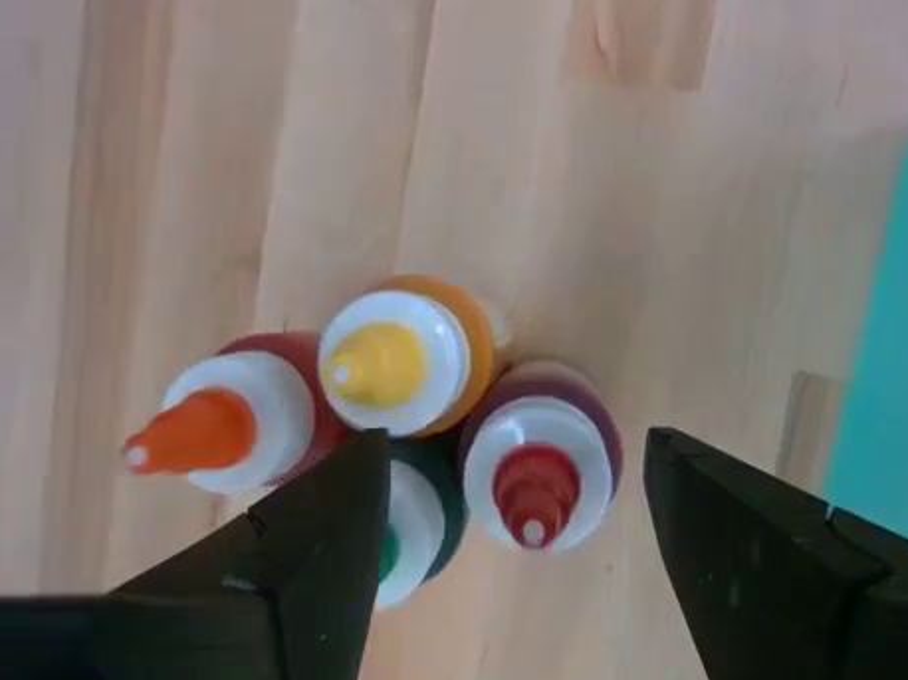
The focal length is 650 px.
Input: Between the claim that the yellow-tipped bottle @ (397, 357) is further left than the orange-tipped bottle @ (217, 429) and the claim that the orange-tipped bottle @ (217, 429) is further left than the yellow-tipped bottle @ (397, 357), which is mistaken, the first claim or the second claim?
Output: The first claim
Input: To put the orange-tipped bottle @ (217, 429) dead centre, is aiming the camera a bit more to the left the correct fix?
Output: Yes
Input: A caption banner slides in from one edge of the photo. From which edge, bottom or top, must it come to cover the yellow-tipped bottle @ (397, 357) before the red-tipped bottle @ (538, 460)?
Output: Top
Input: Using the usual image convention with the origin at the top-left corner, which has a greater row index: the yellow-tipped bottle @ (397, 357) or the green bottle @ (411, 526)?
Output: The green bottle
